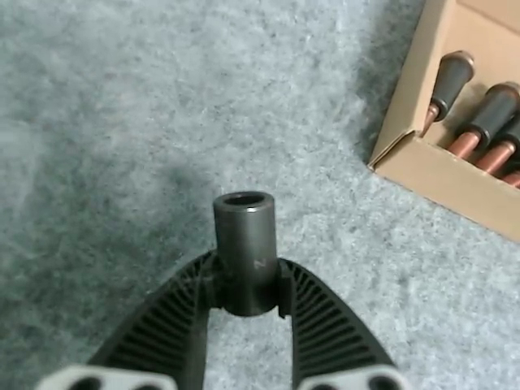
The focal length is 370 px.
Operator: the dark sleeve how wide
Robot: 0.017 metres
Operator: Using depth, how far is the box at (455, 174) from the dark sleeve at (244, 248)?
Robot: 0.112 metres
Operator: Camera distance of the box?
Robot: 0.164 metres
